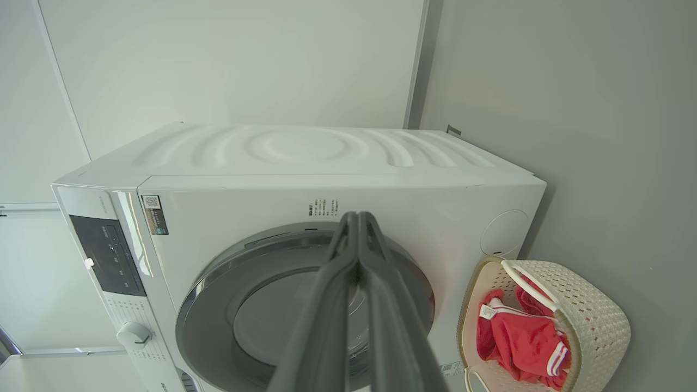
> Estimate the distance that separates the point at (228, 108) and the point at (533, 324). (Unit: cm) Roughly is fine. Number only.
90
> Compute the depth of the point at (502, 351) in camera coordinates. (Unit: cm) Roughly is fine. Number only.
46
> Estimate the distance between the camera and the point at (187, 104). (Unit: cm) Roughly is fine. Number only.
78
> Tell me the distance between the camera and the point at (245, 34). (Unit: cm) Roughly is fine. Number only.
73
> If you stretched a string from the point at (502, 351) straight to the point at (187, 104), how long would it be in cm? Roughly is fine. Number only.
98
